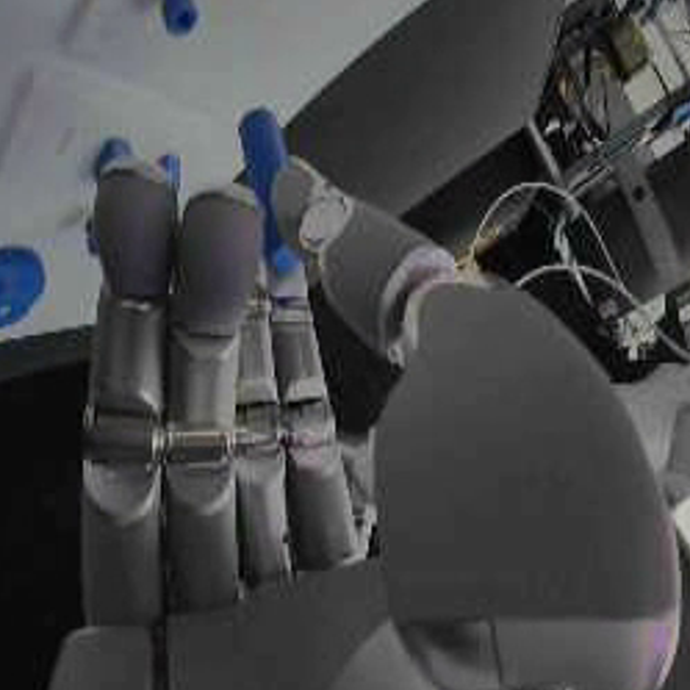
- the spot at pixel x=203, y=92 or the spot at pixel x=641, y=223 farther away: spot at pixel x=641, y=223
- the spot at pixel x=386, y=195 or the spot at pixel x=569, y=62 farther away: spot at pixel x=569, y=62
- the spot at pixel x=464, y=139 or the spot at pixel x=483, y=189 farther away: spot at pixel x=483, y=189
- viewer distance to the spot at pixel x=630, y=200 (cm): 87
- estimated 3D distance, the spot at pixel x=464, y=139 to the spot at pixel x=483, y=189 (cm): 84
